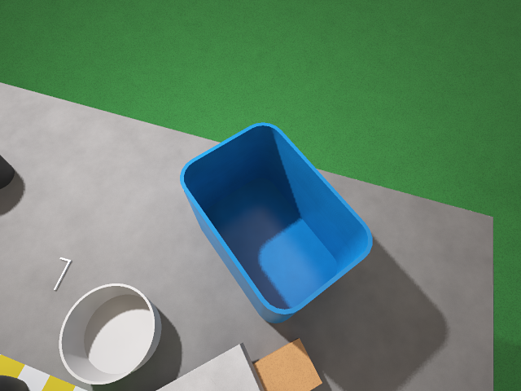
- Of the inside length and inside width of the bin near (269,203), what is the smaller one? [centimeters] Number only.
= 13.2
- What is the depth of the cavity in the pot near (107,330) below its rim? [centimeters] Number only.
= 4.5
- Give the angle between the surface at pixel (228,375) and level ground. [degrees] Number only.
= 12
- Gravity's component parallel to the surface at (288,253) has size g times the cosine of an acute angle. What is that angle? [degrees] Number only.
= 90
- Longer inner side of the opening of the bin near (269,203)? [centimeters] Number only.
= 19.9
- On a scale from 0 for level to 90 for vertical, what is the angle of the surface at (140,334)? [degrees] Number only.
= 0
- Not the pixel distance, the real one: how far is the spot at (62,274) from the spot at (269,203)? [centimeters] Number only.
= 31.9
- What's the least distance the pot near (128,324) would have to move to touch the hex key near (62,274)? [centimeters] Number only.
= 6.6
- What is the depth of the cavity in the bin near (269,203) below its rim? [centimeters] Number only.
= 13.9
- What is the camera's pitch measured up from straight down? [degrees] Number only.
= 25
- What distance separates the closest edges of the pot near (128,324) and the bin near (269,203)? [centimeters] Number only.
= 10.6
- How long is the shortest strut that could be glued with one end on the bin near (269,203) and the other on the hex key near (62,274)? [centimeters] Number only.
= 19.0
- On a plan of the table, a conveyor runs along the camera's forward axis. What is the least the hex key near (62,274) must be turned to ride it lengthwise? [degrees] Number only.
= 12
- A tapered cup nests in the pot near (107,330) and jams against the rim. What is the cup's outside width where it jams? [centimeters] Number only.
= 10.6
